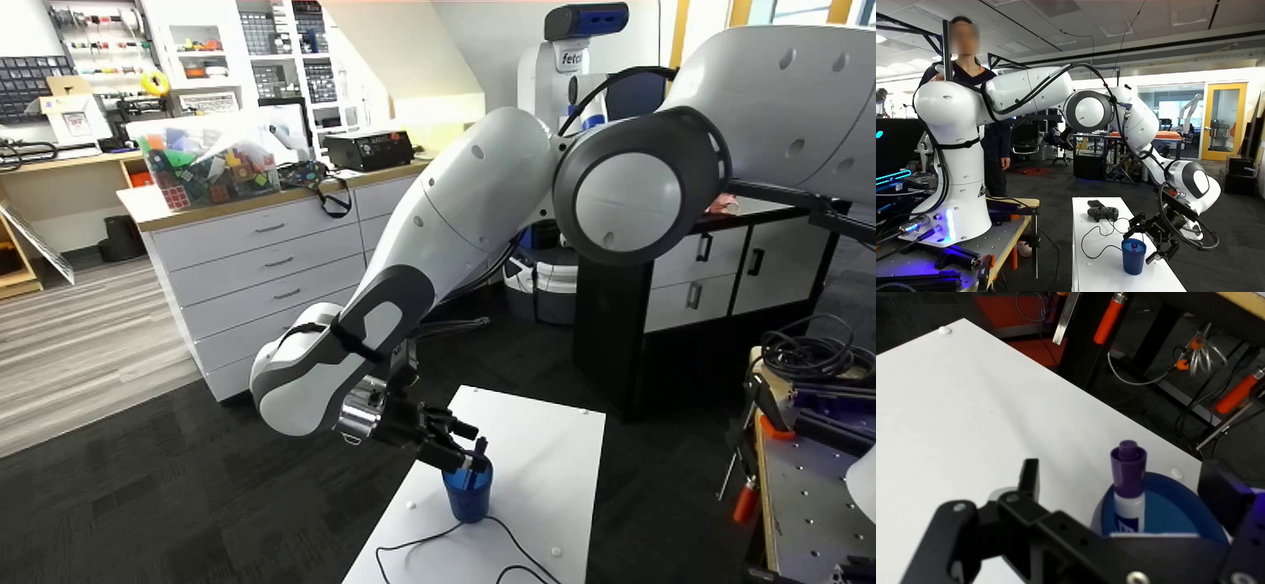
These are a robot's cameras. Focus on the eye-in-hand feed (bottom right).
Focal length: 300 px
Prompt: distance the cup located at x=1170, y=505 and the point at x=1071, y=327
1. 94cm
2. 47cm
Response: 2

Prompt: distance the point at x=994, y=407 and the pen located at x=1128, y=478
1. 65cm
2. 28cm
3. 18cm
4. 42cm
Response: 3

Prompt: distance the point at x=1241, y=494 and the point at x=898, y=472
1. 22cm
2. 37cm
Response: 1

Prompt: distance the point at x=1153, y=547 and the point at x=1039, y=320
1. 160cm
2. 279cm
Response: 1

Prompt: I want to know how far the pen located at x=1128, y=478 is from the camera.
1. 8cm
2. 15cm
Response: 2

